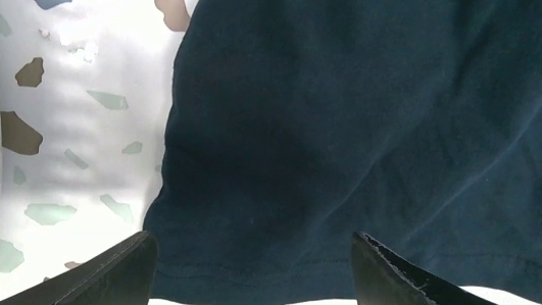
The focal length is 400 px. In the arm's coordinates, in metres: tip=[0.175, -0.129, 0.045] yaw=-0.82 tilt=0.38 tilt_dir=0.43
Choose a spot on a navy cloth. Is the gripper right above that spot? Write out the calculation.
Navy cloth: pixel (384, 81)
Where the gripper would land: (244, 190)
Error right in the picture ≈ 0.059 m
Error up in the picture ≈ 0.049 m
Picture right, in the arm's axes = (cos(yaw), sin(yaw)) = (cos(-0.82), sin(-0.82)) = (0.682, -0.731)
Picture up, in the arm's axes = (-sin(yaw), cos(yaw)) = (0.731, 0.682)
Move = error right × picture right + error up × picture up = 0.059 × (0.682, -0.731) + 0.049 × (0.731, 0.682) = (0.076, -0.010) m
Target = tip + move = (0.175, -0.129) + (0.076, -0.010) = (0.251, -0.139) m
Length of the move = √(0.076² + (-0.010)²) = 0.077 m
Lined up (within 0.02 m)? 0.077 ≥ 0.02, so no
